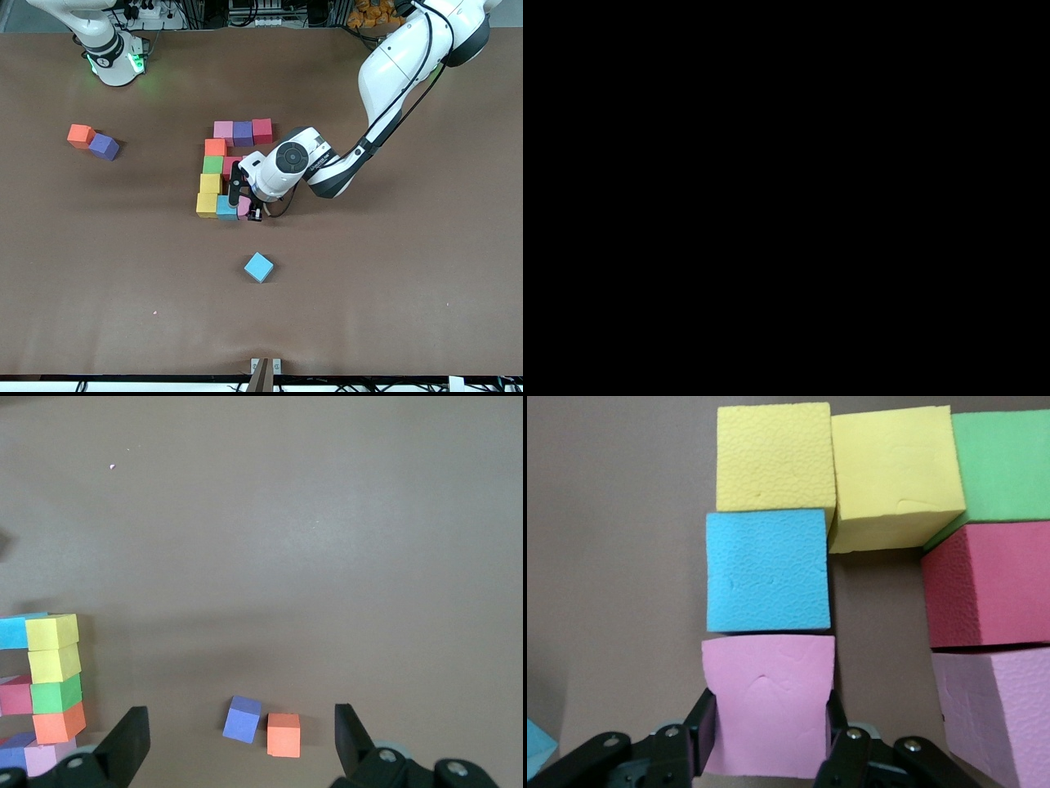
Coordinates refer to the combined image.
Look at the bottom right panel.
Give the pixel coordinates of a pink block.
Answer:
[768, 703]

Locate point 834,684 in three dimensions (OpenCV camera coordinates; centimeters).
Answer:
(2.8, 5.6, 20.2)

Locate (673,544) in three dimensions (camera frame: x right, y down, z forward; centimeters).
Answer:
(-8.1, -3.5, 22.0)

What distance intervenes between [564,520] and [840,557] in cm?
19.8

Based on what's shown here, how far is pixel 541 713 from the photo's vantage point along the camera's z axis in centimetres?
20.2

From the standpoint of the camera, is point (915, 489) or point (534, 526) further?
point (534, 526)

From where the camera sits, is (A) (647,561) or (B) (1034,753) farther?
(A) (647,561)

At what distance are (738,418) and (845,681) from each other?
0.164 meters

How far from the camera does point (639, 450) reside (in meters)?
0.233

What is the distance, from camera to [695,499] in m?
0.225

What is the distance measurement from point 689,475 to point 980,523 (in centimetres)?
19.0

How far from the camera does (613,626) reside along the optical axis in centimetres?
21.1

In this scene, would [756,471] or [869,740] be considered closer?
[869,740]

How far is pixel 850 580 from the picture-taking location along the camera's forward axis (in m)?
0.213

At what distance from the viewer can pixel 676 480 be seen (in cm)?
22.8

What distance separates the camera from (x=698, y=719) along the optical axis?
0.130 metres

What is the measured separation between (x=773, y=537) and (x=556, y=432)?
0.210 meters

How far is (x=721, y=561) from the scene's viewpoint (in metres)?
0.152
